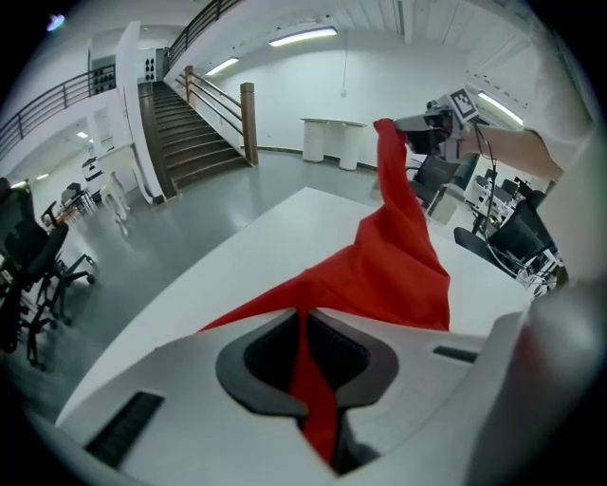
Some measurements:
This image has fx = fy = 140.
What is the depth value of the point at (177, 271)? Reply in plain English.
It's roughly 26.9 inches from the lens.

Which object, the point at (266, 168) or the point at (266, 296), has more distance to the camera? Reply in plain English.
The point at (266, 168), by depth.

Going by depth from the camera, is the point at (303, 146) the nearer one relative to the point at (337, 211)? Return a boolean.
False

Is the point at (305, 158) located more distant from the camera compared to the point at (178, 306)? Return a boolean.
True

